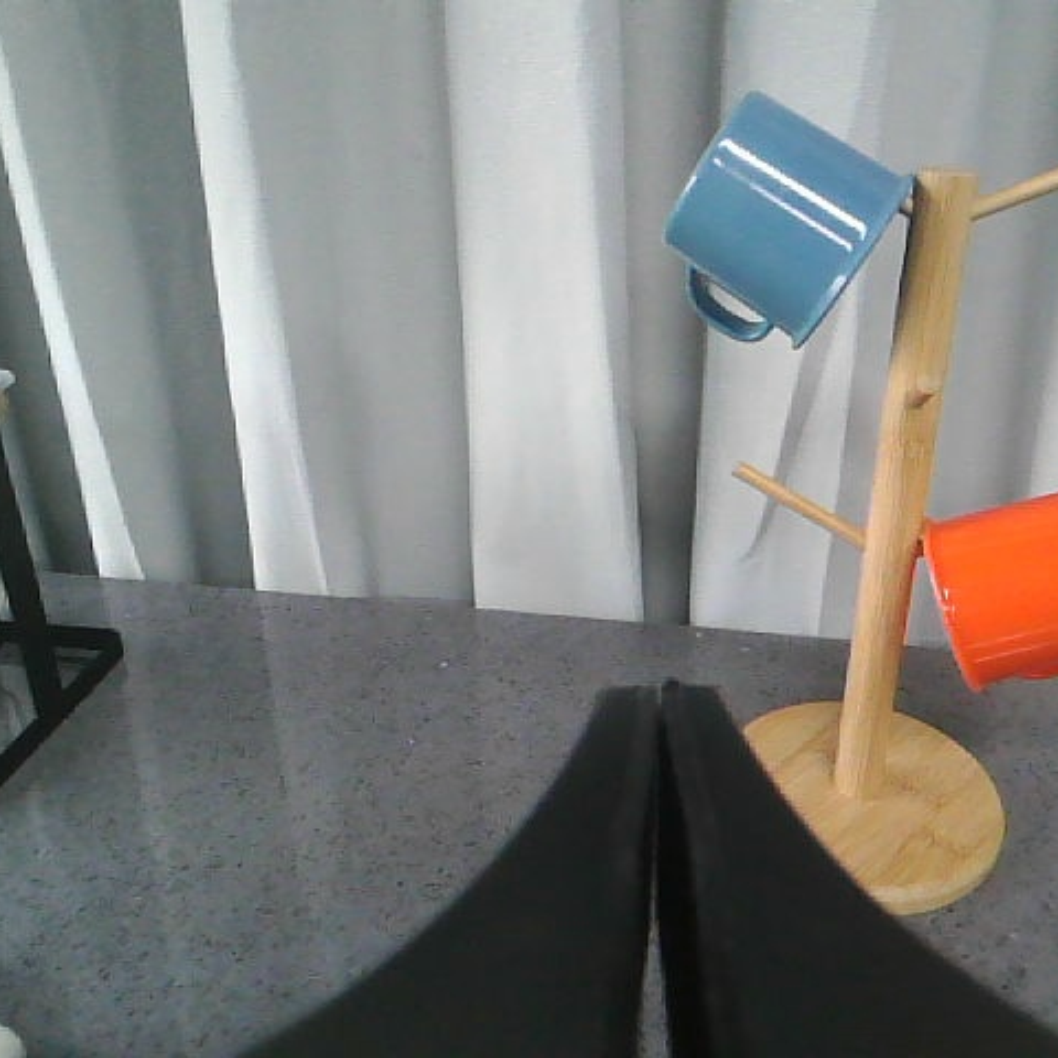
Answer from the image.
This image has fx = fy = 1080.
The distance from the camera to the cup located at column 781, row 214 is 37 centimetres.
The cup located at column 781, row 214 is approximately 7 centimetres in width.
